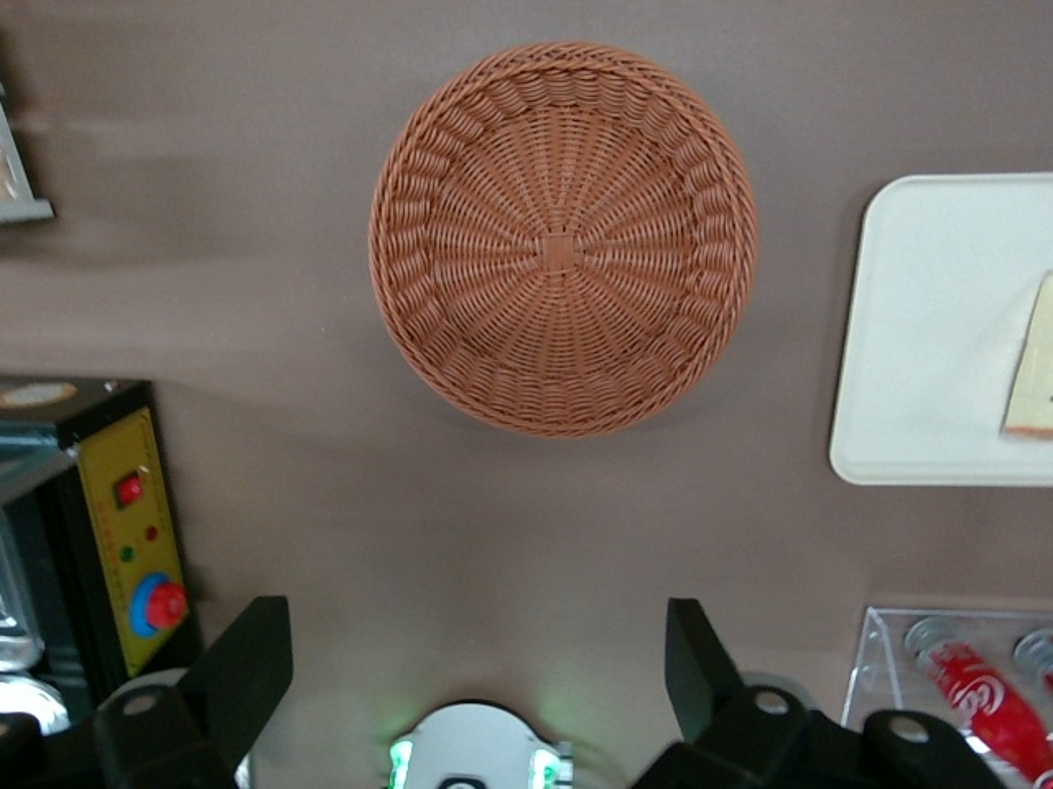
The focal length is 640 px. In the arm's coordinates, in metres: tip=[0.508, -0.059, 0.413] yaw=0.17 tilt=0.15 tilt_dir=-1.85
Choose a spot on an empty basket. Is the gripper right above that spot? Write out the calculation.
Empty basket: pixel (565, 237)
Going straight down, the gripper lands at: (545, 323)
Gap right in the image ≈ 0.016 m
Gap up in the image ≈ 0.071 m
Image right, in the arm's axes = (cos(yaw), sin(yaw)) = (cos(0.17), sin(0.17)) = (0.986, 0.169)
Image up, in the arm's axes = (-sin(yaw), cos(yaw)) = (-0.169, 0.986)
Move = gap right × image right + gap up × image up = 0.016 × (0.986, 0.169) + 0.071 × (-0.169, 0.986) = (0.004, 0.073) m
New position = tip + move = (0.508, -0.059) + (0.004, 0.073) = (0.512, 0.014) m
Length of the move = √(0.004² + 0.073²) = 0.073 m
Lined up (within 0.02 m)? 0.073 ≥ 0.02, so no
